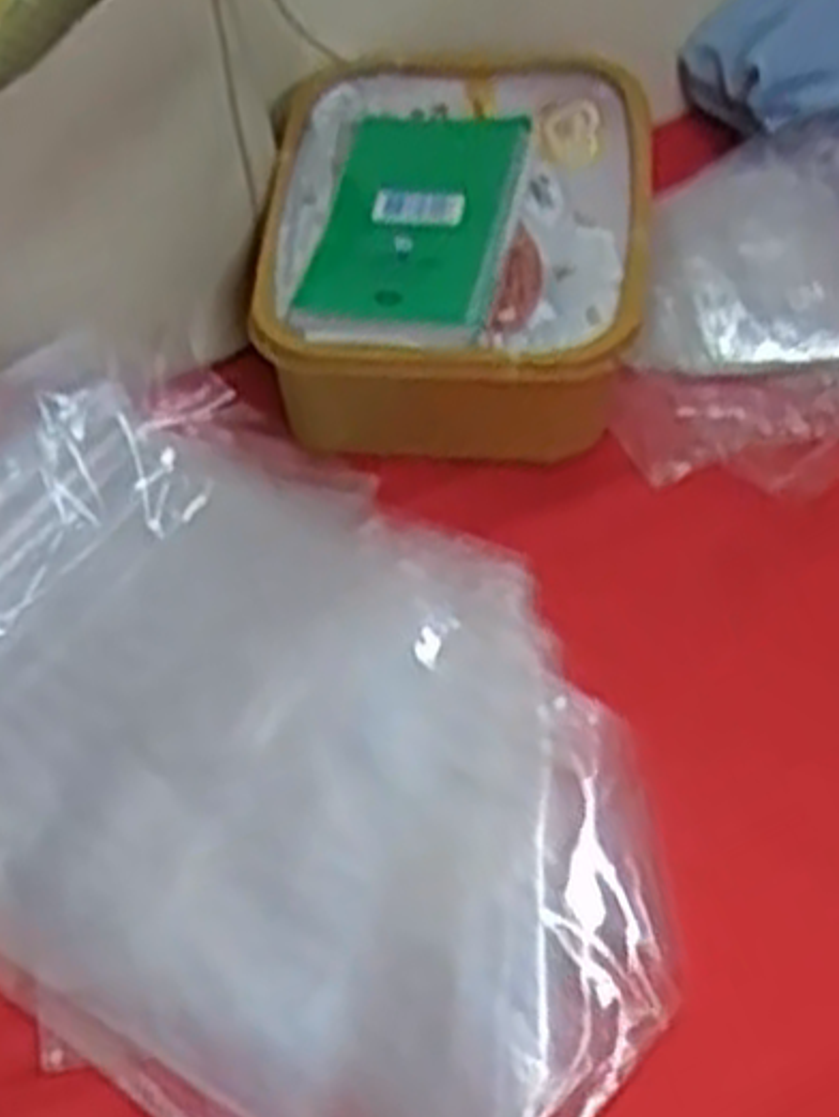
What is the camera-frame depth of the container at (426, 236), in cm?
74.4
